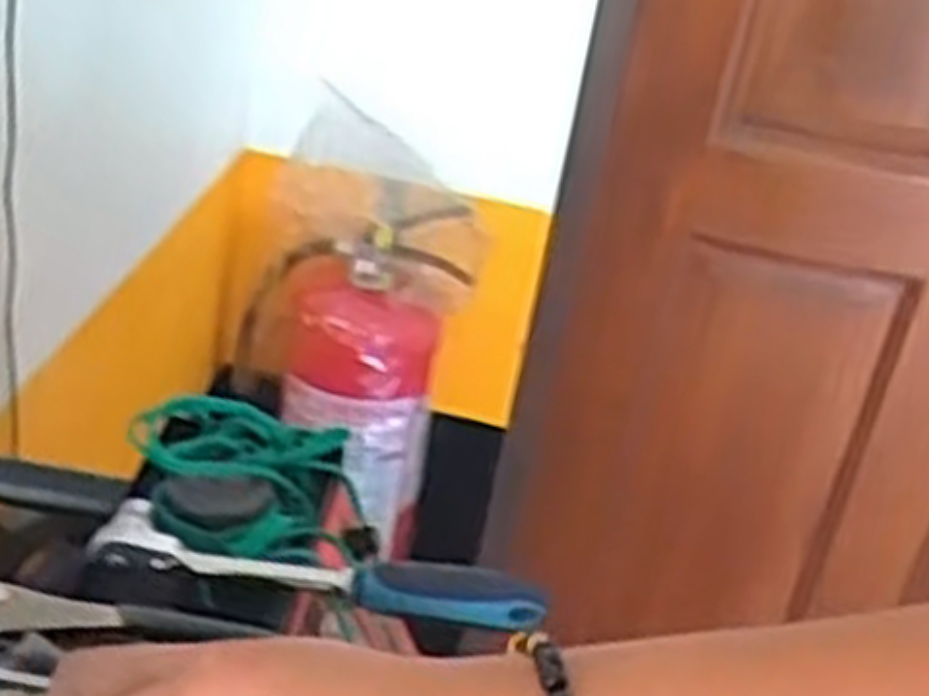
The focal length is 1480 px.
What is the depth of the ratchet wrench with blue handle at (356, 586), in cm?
62.0
